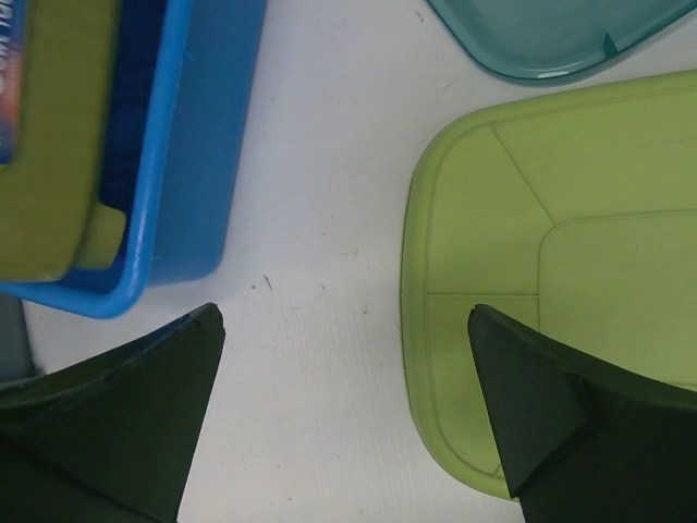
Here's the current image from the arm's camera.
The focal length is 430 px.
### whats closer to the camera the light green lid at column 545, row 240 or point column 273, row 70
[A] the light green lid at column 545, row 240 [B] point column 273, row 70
A

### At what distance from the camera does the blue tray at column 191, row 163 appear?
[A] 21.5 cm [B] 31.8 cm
B

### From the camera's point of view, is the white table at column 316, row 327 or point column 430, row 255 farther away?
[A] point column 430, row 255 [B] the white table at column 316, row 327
B

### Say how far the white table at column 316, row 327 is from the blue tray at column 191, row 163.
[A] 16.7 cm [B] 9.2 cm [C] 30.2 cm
A

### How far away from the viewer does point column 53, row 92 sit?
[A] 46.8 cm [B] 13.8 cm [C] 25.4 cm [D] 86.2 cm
C

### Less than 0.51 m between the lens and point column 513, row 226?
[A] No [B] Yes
B

